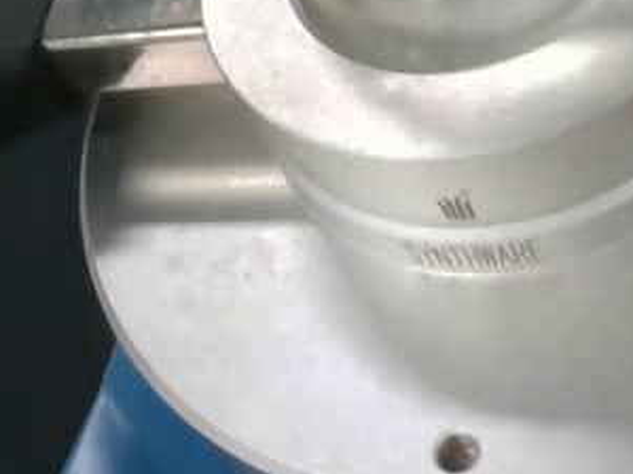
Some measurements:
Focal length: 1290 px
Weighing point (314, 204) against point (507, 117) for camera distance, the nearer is point (507, 117).
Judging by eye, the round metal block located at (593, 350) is sixteen centimetres from the camera.
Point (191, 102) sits twenty-one centimetres from the camera.
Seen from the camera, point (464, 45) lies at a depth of sixteen centimetres.
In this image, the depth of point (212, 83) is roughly twenty centimetres.
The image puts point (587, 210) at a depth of sixteen centimetres.
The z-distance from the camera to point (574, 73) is fifteen centimetres.
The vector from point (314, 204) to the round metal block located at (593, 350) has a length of four centimetres.
